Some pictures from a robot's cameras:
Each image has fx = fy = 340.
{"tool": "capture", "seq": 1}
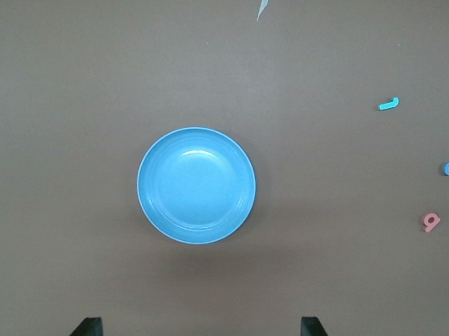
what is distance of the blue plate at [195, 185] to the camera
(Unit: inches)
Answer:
22.7
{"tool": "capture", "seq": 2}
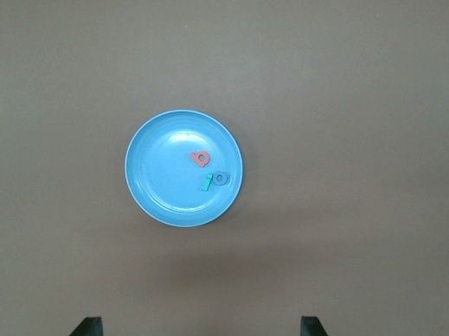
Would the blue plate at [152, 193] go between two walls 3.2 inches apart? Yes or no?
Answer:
no
